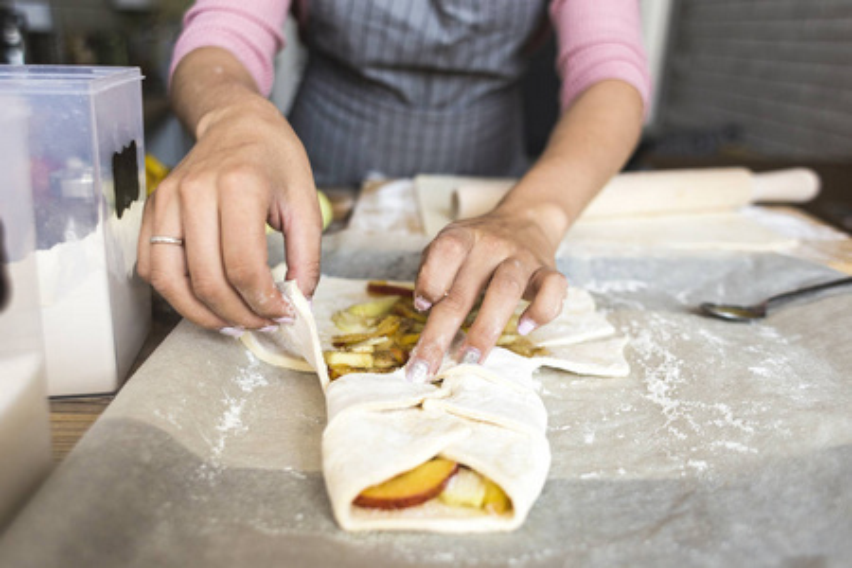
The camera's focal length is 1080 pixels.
From this vantage point, how far off is the wooden rolling pin at [661, 192]?
A. 24.5cm B. 11.9cm C. 50.3cm D. 103.2cm
D
From this vantage point, how far off is point [483, 476]?
A. 53.3cm B. 36.4cm C. 24.9cm
A
From this vantage point, how far off is the apple slice at [409, 487]?
A. 97.2cm B. 348.6cm C. 184.1cm D. 51.4cm
D
From this vantage point, how far off is point [614, 207]?
A. 100.8cm B. 50.8cm
A
From this vantage point, how far off is point [116, 417]?
A. 33.7cm B. 84.9cm C. 53.5cm
C
From this vantage point, how far off is point [364, 33]?
A. 173.8cm B. 286.9cm C. 473.7cm D. 105.3cm
D
Quick check: how far is the apple slice at [409, 487] from the wooden rolling pin at [661, 192]?
A. 59.8cm B. 99.8cm
A
